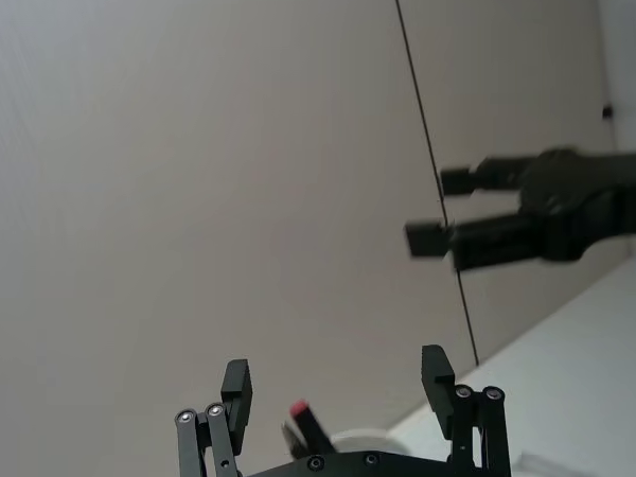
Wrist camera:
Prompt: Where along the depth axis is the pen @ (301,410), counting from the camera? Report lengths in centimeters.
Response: 28.3 centimeters

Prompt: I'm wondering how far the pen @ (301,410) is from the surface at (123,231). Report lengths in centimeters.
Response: 19.0 centimeters

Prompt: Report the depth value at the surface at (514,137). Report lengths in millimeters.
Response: 552 millimeters

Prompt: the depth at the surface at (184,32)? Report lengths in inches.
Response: 13.3 inches

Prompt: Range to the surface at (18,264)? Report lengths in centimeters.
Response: 29.2 centimeters

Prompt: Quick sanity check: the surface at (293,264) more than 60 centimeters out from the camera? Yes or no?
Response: no

